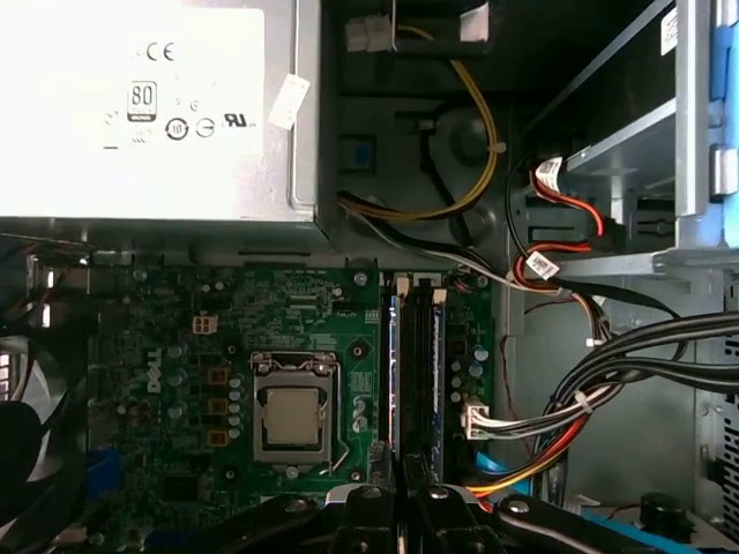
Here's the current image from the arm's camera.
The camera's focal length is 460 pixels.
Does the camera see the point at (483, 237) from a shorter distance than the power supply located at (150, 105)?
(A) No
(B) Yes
(A) No
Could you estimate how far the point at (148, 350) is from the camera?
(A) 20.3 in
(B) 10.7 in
(B) 10.7 in
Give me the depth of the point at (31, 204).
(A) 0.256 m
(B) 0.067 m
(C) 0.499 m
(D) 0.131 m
(D) 0.131 m
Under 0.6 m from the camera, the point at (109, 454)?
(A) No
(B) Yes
(B) Yes
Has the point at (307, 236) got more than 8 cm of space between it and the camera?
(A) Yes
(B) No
(A) Yes
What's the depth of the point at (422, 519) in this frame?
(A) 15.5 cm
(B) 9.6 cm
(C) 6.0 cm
(B) 9.6 cm
